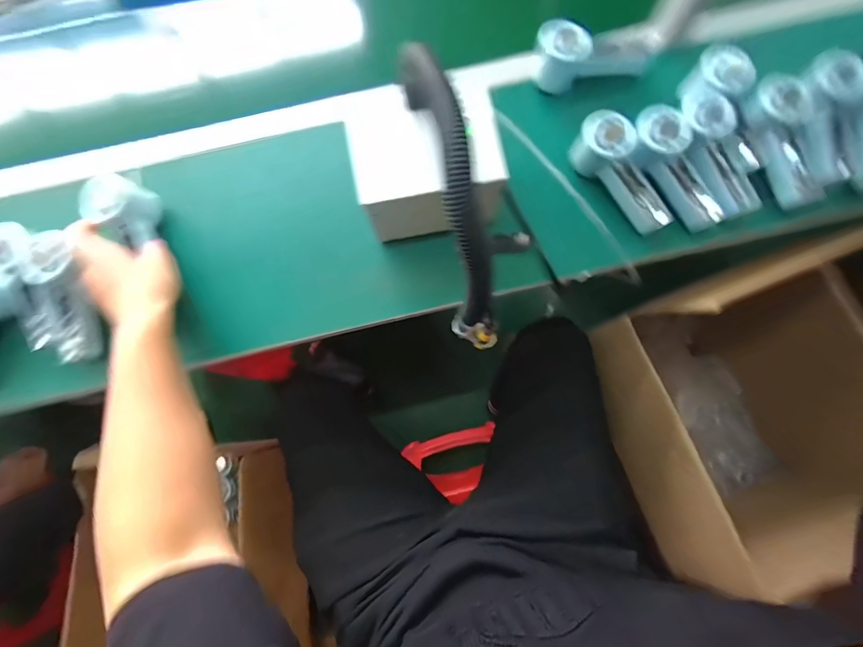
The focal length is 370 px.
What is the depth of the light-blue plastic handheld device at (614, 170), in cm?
47.0
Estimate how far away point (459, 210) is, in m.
0.336
